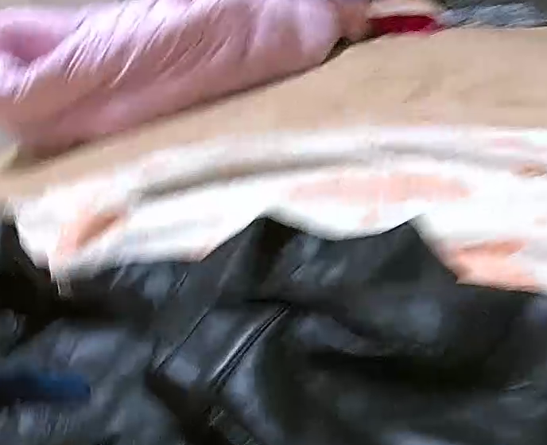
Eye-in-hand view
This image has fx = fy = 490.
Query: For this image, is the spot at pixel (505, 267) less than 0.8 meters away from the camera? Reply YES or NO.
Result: YES
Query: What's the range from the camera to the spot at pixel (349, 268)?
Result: 0.342 meters.
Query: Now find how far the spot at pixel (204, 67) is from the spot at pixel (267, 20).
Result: Just about 0.202 meters.
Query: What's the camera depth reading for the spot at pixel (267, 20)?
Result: About 1.103 meters from the camera.
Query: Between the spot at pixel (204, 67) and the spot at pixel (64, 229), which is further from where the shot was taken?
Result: I'd go with the spot at pixel (204, 67).
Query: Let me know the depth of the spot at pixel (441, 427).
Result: About 0.187 meters.
